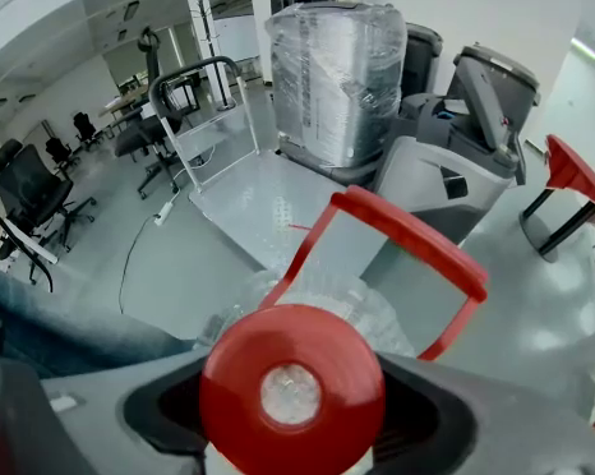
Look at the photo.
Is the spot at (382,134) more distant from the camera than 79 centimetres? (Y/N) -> Y
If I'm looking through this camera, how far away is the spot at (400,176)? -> 0.827 metres
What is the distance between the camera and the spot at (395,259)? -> 1.008 metres
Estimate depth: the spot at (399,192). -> 0.877 metres
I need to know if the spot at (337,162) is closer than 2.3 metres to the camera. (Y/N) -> Y
